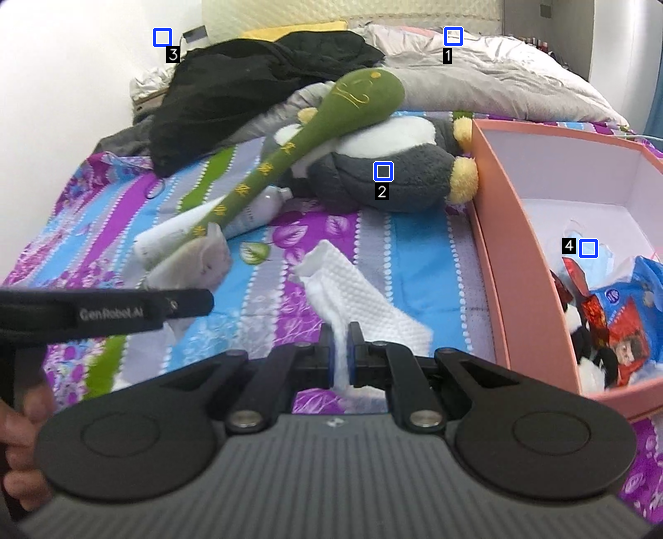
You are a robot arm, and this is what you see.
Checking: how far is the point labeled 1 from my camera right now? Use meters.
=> 0.895 m
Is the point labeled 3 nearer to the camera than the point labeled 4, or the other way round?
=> the point labeled 4
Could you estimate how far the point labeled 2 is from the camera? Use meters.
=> 0.333 m
